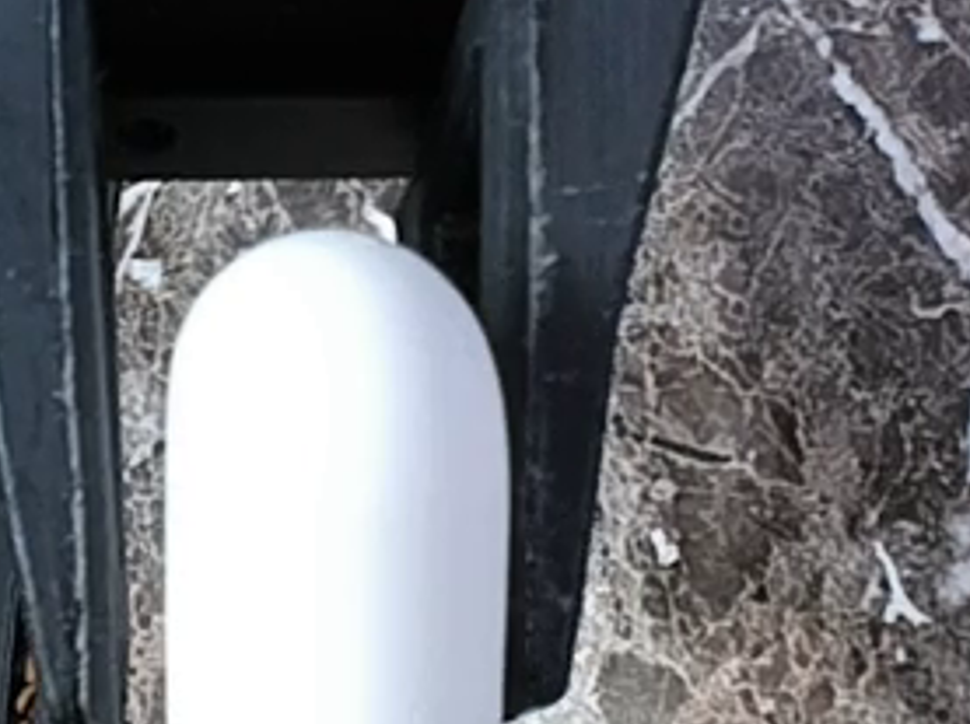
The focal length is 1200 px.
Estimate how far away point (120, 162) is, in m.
0.150
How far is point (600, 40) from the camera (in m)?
0.100
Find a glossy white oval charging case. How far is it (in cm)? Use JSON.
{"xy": [330, 578], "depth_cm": 7.3}
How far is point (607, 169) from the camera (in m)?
0.098
